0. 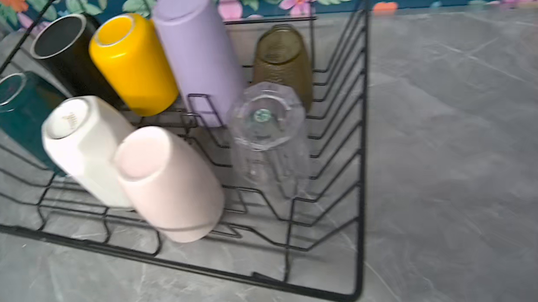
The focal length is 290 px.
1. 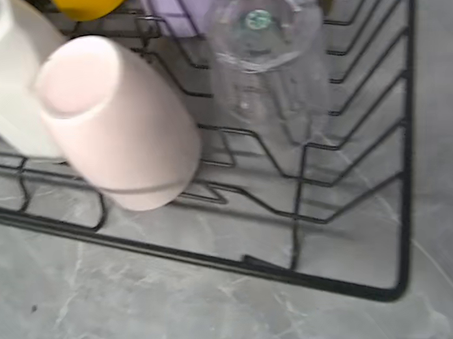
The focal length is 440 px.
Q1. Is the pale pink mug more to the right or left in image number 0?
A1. Left

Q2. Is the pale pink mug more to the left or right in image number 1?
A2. Left

